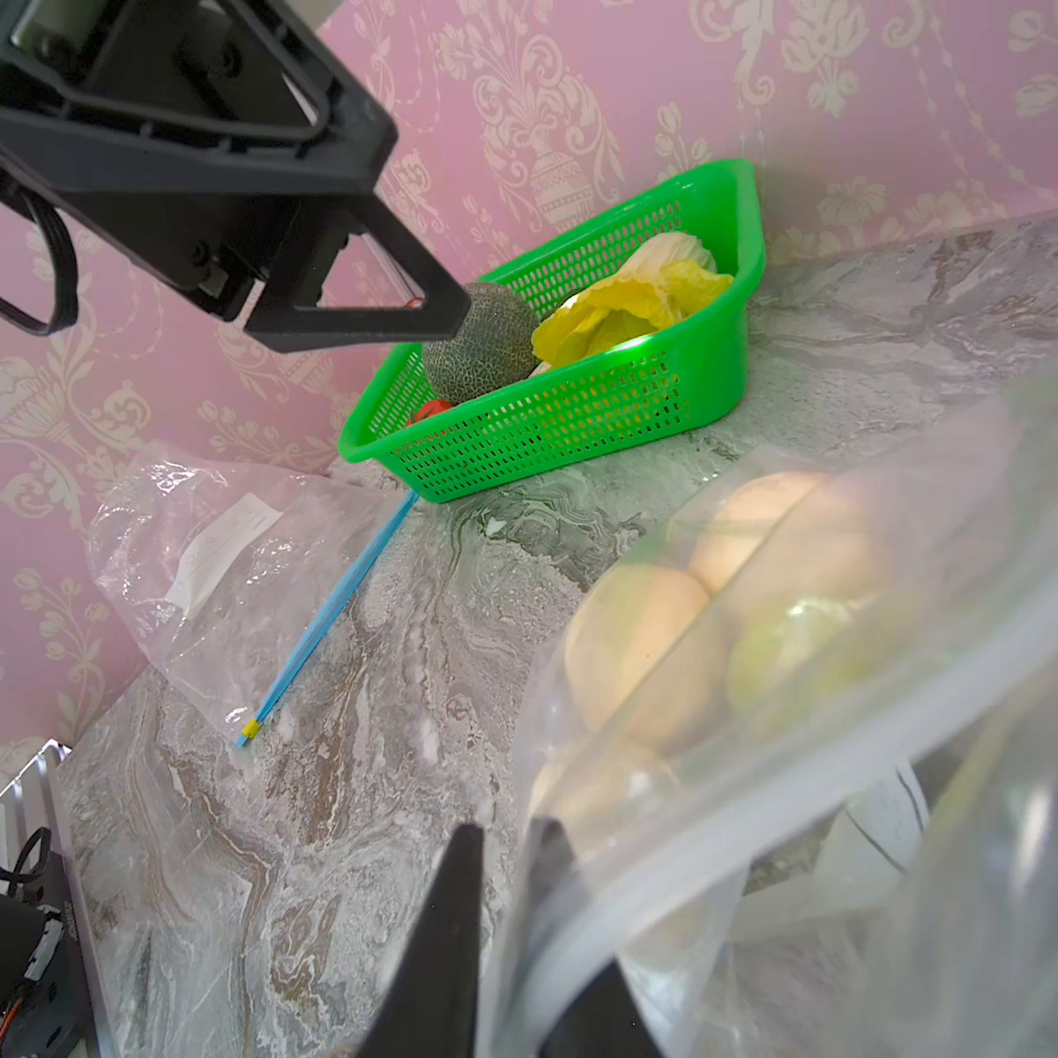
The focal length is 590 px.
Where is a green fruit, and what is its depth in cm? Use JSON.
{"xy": [485, 358], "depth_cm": 53.7}
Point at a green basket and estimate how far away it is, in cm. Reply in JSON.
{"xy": [667, 383], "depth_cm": 40.6}
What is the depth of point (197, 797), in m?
0.470
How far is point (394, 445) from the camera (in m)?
0.480
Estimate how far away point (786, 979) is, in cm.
21.2
